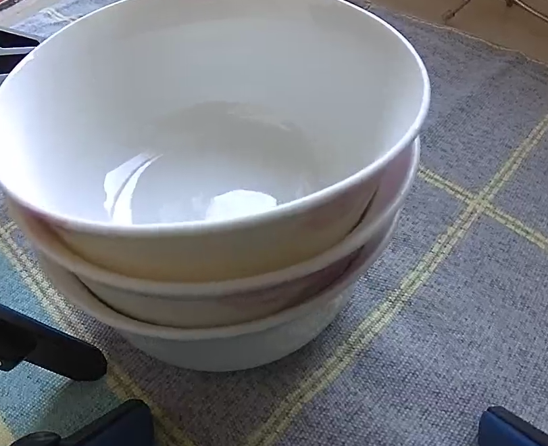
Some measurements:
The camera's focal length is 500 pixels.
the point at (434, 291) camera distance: 17.3 cm
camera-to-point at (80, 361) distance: 14.9 cm
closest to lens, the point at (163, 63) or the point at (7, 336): the point at (7, 336)
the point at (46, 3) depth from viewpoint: 42.6 cm
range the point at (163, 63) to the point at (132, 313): 8.6 cm
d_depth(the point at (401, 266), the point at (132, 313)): 7.2 cm
